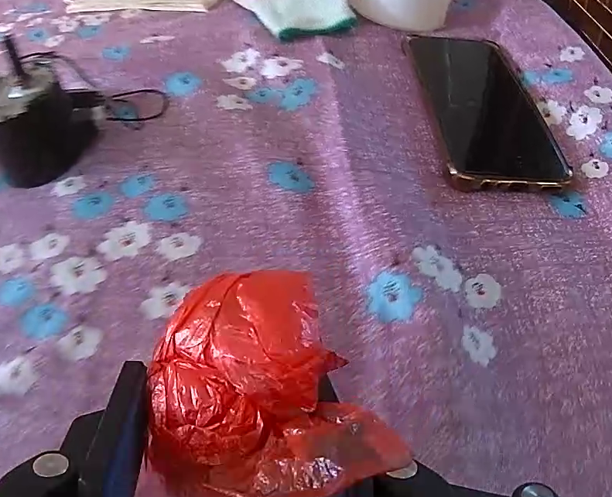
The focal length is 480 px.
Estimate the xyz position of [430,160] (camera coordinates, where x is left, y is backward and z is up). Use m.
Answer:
(-0.070, -0.253, 0.048)

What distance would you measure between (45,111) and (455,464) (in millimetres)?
260

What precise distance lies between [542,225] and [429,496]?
189 mm

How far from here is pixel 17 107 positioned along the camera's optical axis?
0.216 m

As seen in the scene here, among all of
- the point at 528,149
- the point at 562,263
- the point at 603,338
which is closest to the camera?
the point at 603,338

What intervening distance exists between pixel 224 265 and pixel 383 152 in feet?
0.357

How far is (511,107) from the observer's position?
10.81 inches

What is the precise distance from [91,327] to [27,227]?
3.33 inches

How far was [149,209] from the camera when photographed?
9.09 inches

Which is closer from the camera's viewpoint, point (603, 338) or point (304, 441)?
point (304, 441)

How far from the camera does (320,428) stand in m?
0.087

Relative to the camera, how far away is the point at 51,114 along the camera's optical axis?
9.10 inches

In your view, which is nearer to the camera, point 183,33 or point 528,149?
point 528,149

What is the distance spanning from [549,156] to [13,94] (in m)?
0.308

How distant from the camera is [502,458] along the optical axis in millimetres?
151

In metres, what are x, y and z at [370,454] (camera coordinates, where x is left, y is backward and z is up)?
(-0.013, -0.081, -0.037)

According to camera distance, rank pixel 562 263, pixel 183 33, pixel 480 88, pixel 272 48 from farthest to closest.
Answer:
pixel 183 33, pixel 272 48, pixel 480 88, pixel 562 263

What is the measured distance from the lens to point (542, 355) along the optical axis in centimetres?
17.8

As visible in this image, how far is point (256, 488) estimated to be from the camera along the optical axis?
0.081 metres

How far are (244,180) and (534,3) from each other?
29.6cm

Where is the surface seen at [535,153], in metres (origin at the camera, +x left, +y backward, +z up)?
(-0.134, -0.247, 0.053)

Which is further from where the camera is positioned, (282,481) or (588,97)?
(588,97)

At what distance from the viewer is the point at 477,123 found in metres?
0.263
